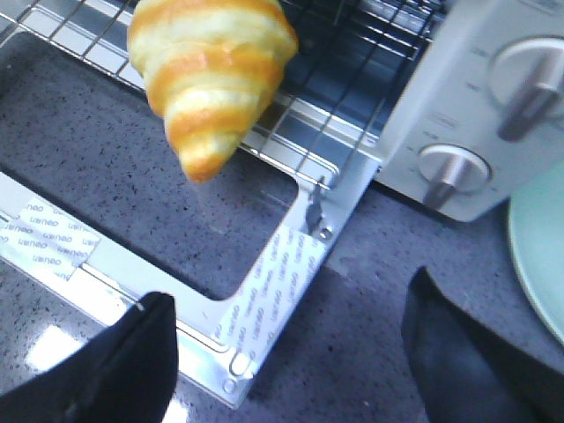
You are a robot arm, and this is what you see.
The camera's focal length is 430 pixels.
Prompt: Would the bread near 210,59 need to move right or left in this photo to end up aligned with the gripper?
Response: right

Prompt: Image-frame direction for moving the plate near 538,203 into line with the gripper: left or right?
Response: left

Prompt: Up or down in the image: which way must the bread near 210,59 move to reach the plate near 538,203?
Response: down

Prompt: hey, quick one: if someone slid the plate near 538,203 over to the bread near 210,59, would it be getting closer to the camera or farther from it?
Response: closer

